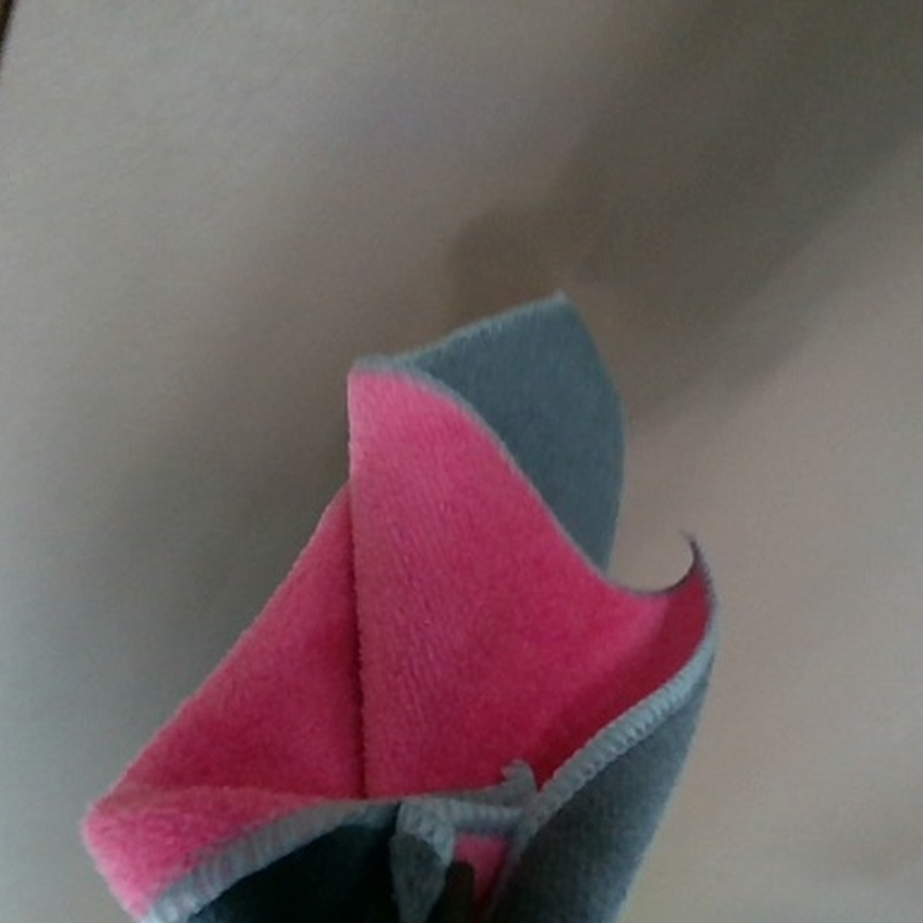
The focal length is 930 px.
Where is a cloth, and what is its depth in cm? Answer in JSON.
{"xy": [447, 694], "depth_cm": 16.9}
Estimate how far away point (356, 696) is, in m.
0.174
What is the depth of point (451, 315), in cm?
29.9
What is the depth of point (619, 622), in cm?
17.5
